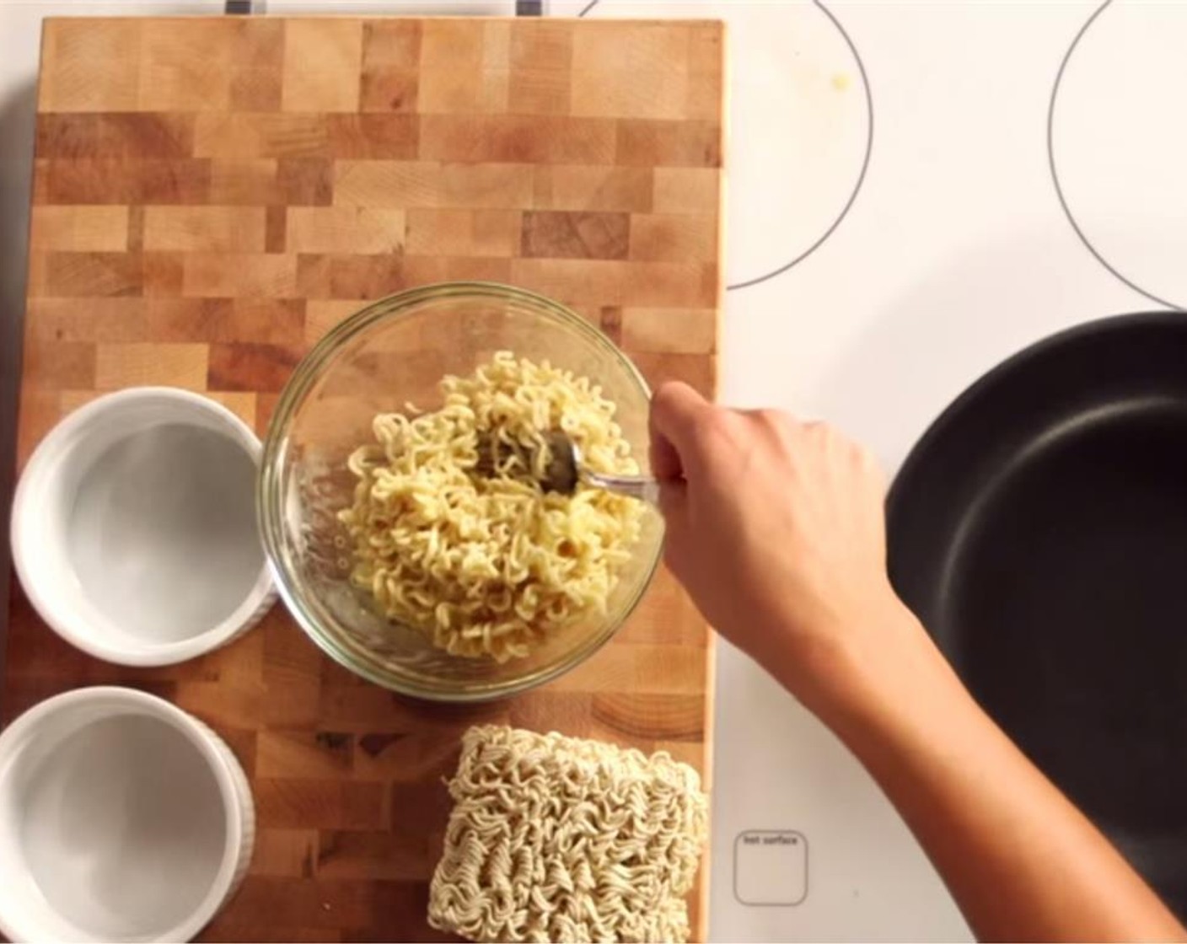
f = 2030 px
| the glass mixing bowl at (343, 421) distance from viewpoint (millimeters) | 771 |
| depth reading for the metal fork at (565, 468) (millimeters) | 732 |
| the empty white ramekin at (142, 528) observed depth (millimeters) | 798 |
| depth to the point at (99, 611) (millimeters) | 787 |
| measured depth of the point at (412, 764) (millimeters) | 783 |
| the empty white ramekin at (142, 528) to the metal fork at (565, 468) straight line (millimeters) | 181 |
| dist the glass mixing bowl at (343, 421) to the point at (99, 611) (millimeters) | 122 |
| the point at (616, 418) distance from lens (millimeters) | 761 |
